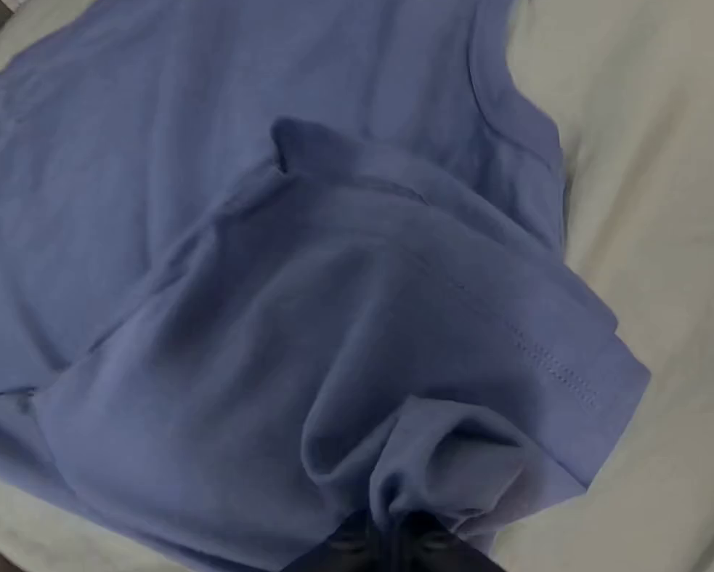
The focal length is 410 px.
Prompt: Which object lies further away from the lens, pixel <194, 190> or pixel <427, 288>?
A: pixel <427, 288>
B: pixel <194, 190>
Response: B

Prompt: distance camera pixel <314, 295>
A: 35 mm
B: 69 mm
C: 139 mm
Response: C

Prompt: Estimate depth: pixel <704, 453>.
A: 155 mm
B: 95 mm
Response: B

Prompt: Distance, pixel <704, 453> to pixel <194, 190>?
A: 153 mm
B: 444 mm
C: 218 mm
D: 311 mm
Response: C

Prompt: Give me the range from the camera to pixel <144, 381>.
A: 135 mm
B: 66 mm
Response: A

